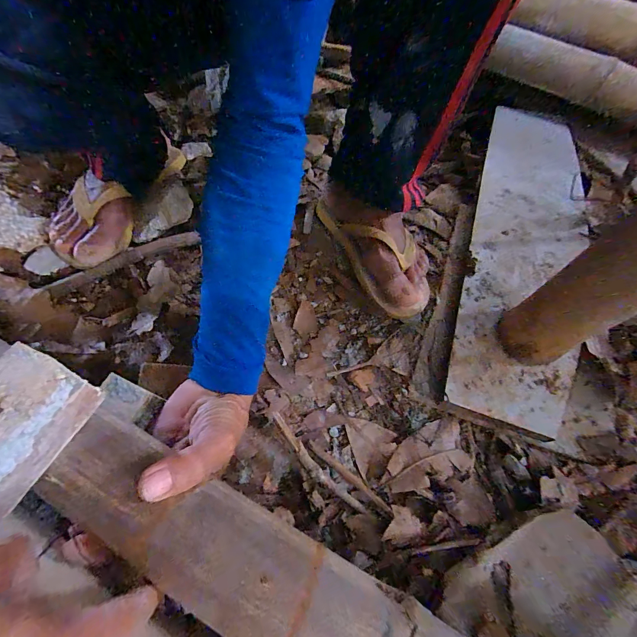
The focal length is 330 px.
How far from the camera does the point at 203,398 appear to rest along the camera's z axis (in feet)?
0.91

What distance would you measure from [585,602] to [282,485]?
0.27m

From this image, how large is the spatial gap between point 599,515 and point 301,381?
1.037 ft

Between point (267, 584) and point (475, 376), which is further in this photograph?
point (475, 376)

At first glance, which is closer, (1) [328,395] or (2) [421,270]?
(1) [328,395]

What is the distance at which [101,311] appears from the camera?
0.39 m

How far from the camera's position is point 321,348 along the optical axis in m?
0.40

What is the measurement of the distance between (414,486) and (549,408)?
0.574ft

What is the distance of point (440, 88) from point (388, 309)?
0.22 meters

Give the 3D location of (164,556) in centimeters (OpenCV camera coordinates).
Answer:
(-8.7, 13.5, 18.8)

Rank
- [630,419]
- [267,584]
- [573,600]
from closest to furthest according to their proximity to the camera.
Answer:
1. [267,584]
2. [573,600]
3. [630,419]

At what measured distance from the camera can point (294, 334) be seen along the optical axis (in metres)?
0.41

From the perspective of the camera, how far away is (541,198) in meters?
0.52

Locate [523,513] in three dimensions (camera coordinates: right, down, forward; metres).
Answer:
(0.197, 0.187, 0.317)

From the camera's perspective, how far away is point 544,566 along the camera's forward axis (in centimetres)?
29.1

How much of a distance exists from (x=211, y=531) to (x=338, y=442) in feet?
0.58

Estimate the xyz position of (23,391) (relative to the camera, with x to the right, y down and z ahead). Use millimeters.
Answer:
(-169, 42, 190)

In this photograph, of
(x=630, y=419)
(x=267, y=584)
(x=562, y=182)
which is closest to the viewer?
(x=267, y=584)

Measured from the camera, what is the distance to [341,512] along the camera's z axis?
0.31 m

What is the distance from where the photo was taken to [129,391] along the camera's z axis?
0.951 ft

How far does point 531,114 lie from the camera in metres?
0.60

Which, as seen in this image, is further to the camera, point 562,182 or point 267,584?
point 562,182

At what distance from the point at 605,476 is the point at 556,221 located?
348mm
